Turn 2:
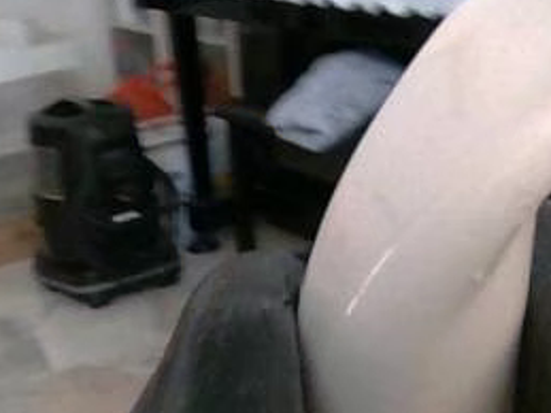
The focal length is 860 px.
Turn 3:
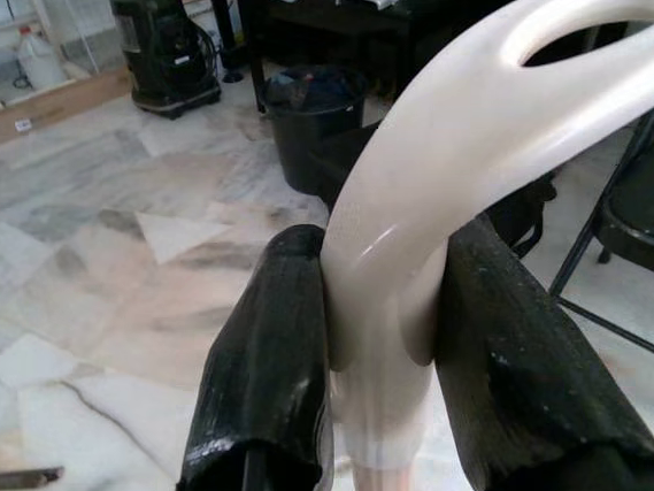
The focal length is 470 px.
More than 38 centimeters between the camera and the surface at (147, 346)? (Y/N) Y
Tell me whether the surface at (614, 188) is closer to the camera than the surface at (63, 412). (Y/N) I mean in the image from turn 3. Y
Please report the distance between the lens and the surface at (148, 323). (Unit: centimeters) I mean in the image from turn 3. 98.6
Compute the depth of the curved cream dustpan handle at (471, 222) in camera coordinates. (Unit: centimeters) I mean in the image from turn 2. 6.3
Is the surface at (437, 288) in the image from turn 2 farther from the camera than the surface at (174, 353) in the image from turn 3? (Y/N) N
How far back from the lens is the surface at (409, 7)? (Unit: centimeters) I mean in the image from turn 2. 132.6
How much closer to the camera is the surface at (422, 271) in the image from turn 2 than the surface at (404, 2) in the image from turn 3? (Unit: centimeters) 95.3
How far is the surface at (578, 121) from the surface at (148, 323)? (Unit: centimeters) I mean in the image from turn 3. 101.2
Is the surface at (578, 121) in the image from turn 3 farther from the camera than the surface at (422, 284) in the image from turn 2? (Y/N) Y
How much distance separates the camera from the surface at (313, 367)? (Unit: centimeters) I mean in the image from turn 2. 7.3
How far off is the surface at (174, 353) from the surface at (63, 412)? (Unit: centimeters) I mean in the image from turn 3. 21.9
